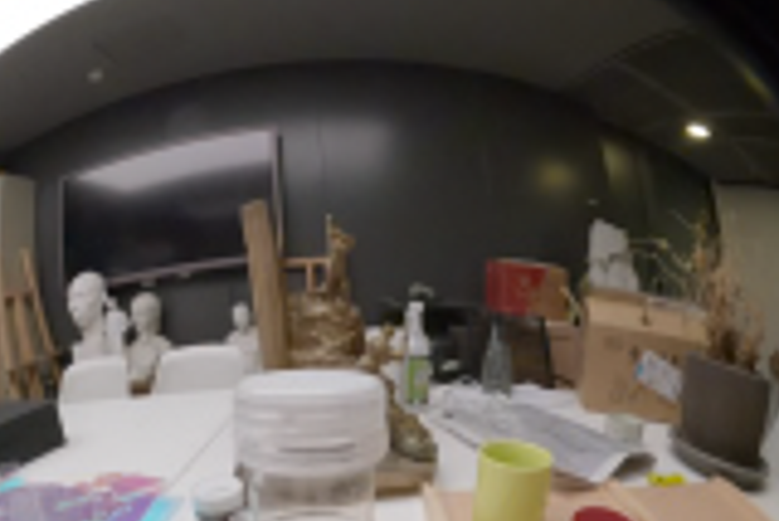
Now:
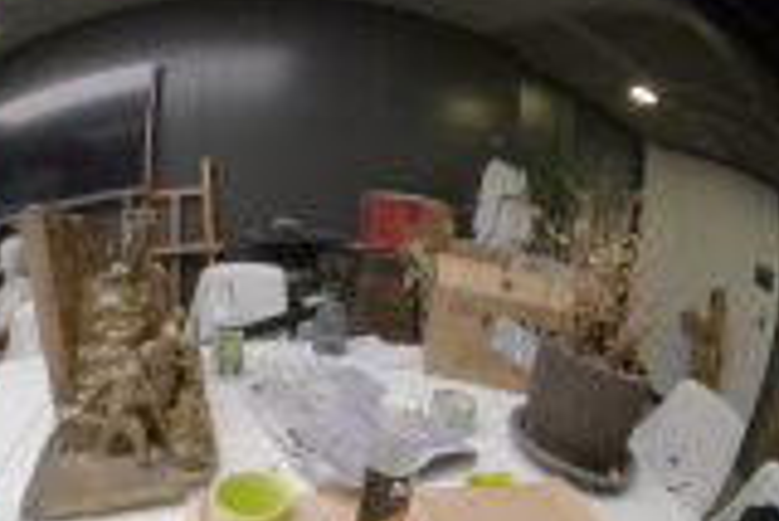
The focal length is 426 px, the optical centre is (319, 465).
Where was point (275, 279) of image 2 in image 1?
hidden
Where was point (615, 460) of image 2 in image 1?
[753, 461]
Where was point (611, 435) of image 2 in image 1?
[751, 434]
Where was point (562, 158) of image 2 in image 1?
[649, 212]
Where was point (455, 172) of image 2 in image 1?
[563, 237]
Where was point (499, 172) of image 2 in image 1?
[603, 232]
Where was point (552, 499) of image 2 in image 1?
[717, 493]
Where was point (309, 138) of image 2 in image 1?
[428, 209]
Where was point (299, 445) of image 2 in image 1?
hidden
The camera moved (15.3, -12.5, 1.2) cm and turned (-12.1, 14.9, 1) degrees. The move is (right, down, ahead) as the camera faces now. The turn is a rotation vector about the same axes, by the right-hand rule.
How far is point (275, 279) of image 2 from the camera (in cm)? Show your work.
In image 1: hidden, so can't triangulate
Depth by eye ≈ 159.9 cm
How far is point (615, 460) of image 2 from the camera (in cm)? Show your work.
In image 1: (753, 461)
Lens distortion: too large to triangulate
Depth by eye ≈ 61.6 cm
